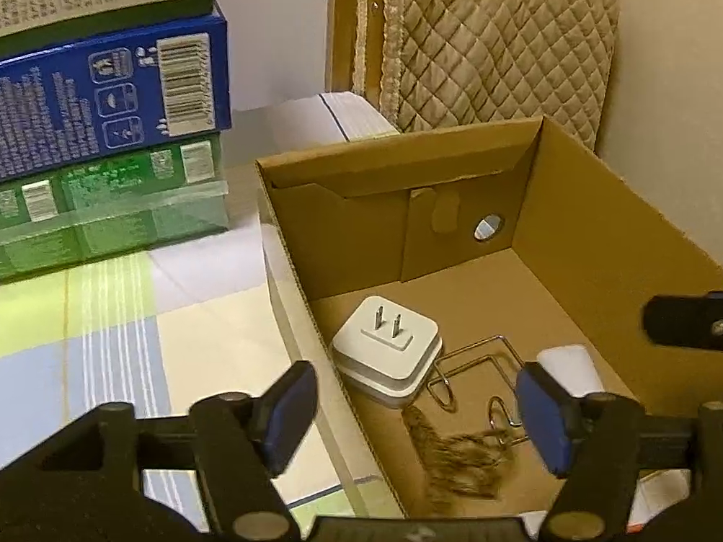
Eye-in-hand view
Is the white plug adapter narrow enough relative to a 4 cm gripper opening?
no
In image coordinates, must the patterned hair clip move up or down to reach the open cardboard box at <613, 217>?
up
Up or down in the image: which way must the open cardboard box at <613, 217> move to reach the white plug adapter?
down
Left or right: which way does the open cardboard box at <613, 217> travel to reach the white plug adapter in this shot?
left
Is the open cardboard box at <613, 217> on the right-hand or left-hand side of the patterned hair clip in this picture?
right
